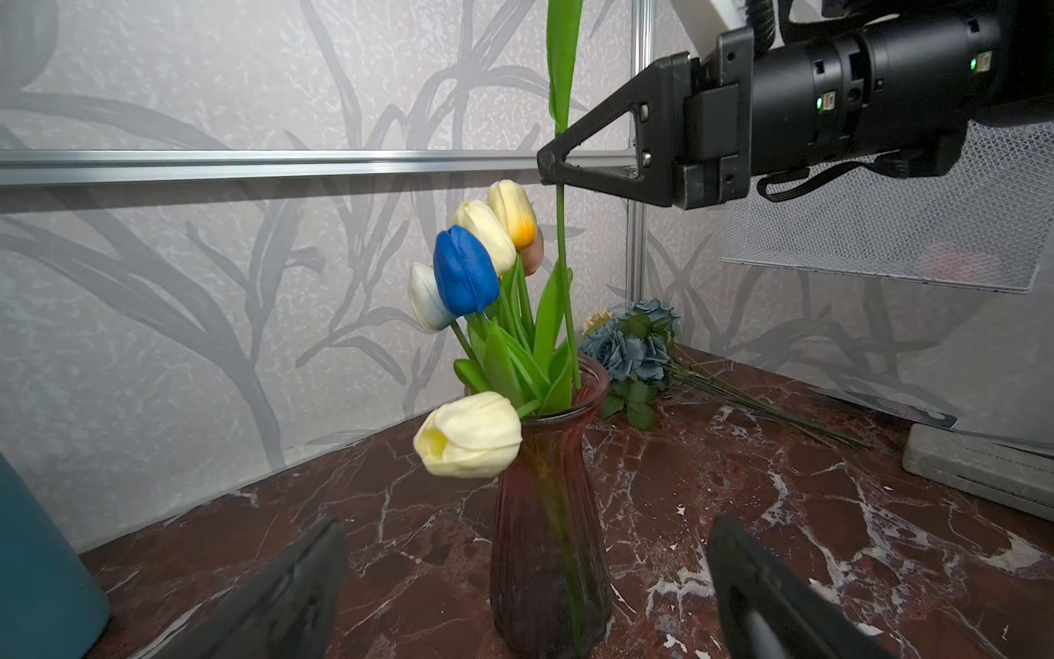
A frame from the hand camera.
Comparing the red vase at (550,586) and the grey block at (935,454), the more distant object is the grey block.
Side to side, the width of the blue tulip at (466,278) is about 1.1 inches.
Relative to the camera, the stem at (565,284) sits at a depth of 9.8 inches.
